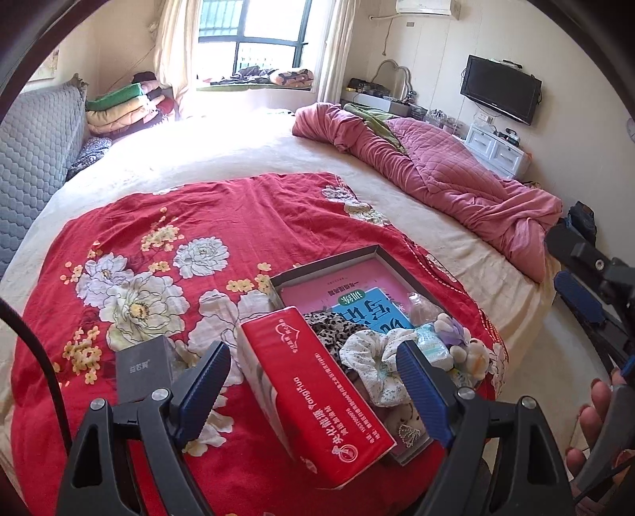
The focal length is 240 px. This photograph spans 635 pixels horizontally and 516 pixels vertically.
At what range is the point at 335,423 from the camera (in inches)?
6.98

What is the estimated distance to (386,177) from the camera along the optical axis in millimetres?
820

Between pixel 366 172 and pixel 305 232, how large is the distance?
1.603 feet

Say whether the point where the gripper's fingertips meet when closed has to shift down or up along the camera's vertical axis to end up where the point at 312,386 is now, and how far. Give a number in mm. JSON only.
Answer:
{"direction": "down", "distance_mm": 61}

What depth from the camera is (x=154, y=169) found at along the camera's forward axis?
663mm

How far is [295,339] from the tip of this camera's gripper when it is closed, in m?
0.11

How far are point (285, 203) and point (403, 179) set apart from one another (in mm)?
458

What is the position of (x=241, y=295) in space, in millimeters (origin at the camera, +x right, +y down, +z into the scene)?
(-111, 27, 358)

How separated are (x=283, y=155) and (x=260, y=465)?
911 millimetres

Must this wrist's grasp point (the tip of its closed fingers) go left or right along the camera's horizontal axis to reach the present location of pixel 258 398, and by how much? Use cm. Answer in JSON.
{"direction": "left", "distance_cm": 5.9}

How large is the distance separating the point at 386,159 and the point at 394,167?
0.05 m

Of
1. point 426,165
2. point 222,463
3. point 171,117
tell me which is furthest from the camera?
point 171,117

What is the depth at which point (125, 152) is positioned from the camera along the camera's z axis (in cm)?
79.8

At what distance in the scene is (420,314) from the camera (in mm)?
341

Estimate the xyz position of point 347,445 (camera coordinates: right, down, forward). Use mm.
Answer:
(27, 137, 163)

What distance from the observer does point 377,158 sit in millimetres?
821

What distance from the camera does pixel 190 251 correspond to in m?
0.42

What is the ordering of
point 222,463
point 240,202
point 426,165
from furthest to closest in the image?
point 426,165, point 240,202, point 222,463

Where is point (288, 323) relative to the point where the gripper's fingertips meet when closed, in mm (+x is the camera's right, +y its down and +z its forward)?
(-27, 12, 113)

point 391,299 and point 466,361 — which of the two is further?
point 391,299

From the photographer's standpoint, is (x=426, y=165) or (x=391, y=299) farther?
(x=426, y=165)

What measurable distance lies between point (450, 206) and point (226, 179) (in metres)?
0.69

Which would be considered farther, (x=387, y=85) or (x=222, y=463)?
(x=387, y=85)

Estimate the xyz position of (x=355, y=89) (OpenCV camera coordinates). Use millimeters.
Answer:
(527, -2460, 2465)

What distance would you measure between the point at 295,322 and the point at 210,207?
414mm

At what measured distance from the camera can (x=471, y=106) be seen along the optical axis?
1584mm

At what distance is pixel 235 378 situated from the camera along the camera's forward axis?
10.51 inches
